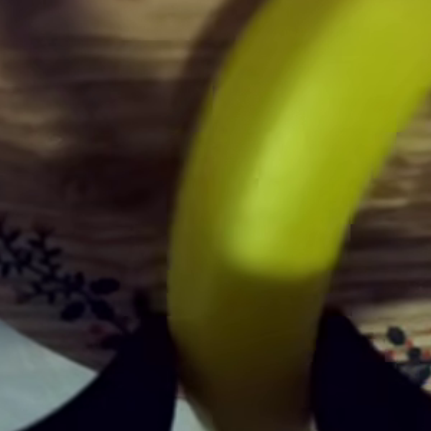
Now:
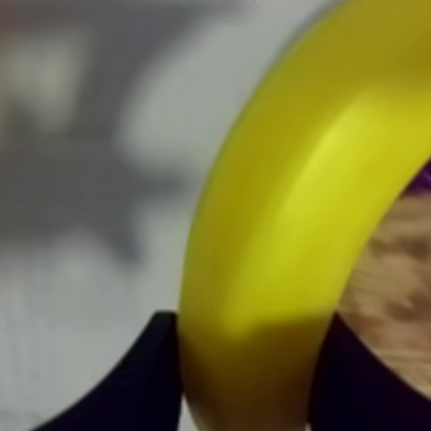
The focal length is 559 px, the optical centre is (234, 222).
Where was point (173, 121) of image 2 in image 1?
out of view
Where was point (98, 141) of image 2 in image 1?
out of view
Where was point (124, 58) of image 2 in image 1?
out of view
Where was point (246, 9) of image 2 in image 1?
out of view
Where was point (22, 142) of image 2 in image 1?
out of view
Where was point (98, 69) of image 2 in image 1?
out of view
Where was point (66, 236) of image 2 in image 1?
out of view
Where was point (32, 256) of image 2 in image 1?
out of view
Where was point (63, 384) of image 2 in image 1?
out of view
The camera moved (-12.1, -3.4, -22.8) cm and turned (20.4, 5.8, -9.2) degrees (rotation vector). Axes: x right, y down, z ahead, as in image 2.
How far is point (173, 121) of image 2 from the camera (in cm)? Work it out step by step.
Match in image 1: out of view, so can't triangulate
Estimated depth: about 32.5 cm
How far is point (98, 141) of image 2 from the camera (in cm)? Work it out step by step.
Match in image 1: out of view, so can't triangulate
Estimated depth: about 32.1 cm
